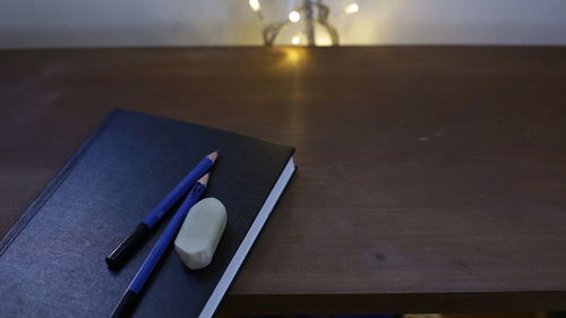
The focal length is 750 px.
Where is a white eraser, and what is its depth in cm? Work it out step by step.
Position in the image: (200, 233)
Edges: (188, 266), (214, 198)
Span in pixels = sqrt((214 - 188)^2 + (266 - 198)^2) = 73 px
Real span: about 4.8 cm
Depth = focal length * real span / span in pixels = 750 * 4.8 / 73 = 49.3 cm
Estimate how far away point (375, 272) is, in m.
0.516
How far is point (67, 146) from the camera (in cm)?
61.0
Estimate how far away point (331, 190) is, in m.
0.570
